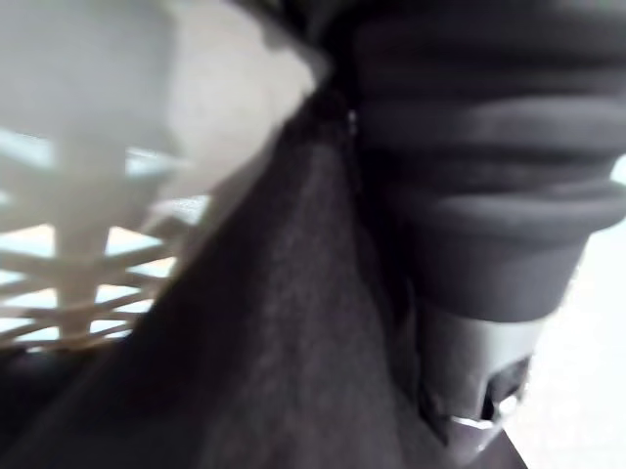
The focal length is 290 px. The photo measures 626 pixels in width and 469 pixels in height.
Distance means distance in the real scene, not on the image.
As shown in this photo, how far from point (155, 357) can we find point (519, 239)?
64 mm

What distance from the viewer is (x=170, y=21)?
53 mm

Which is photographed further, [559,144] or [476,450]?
[476,450]

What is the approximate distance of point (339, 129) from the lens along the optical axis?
75 millimetres

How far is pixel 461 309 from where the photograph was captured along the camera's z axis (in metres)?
0.068

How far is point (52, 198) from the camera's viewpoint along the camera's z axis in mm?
61

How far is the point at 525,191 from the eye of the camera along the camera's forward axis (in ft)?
0.175

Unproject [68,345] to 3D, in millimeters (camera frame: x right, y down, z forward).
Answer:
(-75, 30, 88)

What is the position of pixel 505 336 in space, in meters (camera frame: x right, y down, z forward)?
(0.043, 0.022, 0.069)

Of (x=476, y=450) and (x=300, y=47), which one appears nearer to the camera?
(x=300, y=47)

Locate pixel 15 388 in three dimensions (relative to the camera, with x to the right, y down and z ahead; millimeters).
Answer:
(-84, 40, 80)

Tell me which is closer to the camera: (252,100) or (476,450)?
(252,100)

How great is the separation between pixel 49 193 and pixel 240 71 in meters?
0.046

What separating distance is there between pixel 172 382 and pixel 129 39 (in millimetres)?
57

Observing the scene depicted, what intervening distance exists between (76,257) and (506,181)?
0.305 ft

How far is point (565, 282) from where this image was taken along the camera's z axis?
63 millimetres

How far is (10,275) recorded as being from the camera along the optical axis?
0.067 metres

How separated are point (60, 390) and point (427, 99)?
0.395 feet

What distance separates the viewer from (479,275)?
0.200 ft

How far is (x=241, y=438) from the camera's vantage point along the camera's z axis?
38mm
